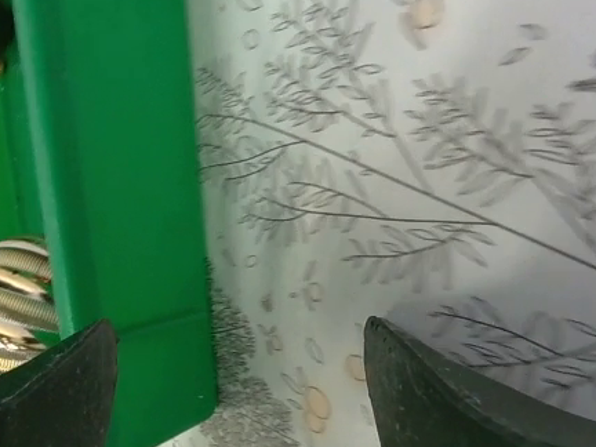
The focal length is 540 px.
1. Would turning the camera right reduce the error in centring the ribbed gold ball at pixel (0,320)?
No.
2. If a printed copy of the photo were rotated by 180 degrees once, where would the ribbed gold ball be, left or right?
Right.
